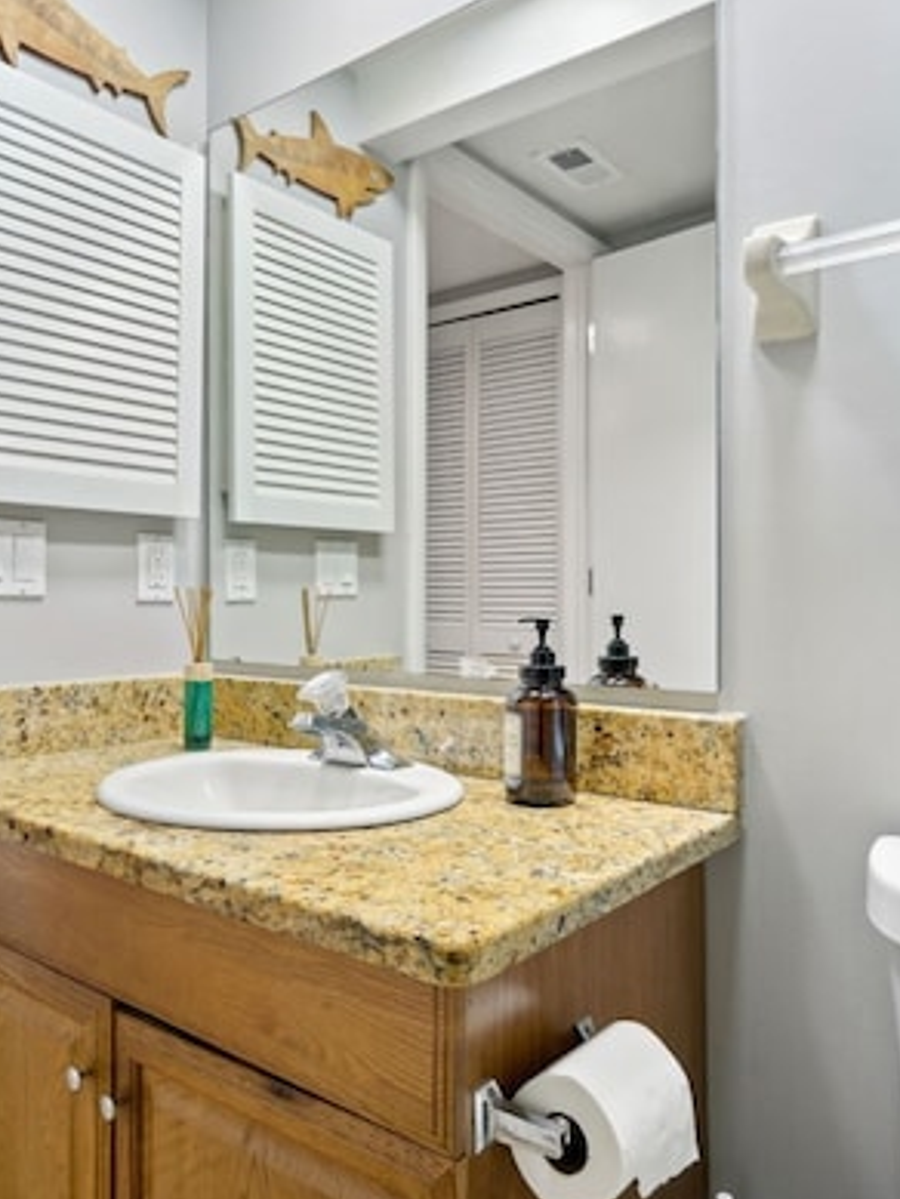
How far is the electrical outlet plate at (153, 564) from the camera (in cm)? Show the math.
Opposite edges: (155, 533), (154, 603)
Actual size ≈ 12.4 cm
Size in pixels = √((155 − 154)² + (603 − 533)²) = 70 px
Focal length ≈ 890 px
Depth = focal length × actual size ÷ size in pixels = 890 × 12.4 ÷ 70 = 157.7 cm
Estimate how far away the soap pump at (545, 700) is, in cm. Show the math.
Opposite edges: (540, 616), (540, 807)
Actual size ≈ 22.4 cm
Size in pixels = 807 − 616 = 191 px
Depth = focal length × actual size ÷ size in pixels = 890 × 22.4 ÷ 191 = 104.4 cm
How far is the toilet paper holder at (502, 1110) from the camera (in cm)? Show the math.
Opposite edges: (580, 1017), (579, 1170)
Actual size ≈ 11.6 cm
Size in pixels = √((580 − 579)² + (1170 − 1017)²) = 153 px
Depth = focal length × actual size ÷ size in pixels = 890 × 11.6 ÷ 153 = 67.5 cm
